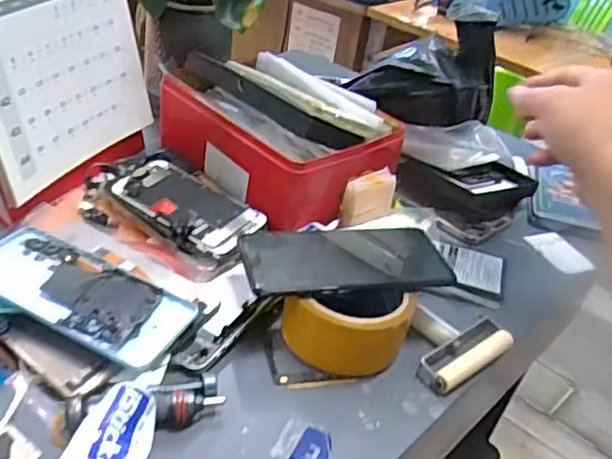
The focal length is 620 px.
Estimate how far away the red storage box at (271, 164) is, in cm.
62.7
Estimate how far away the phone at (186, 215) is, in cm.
54.9
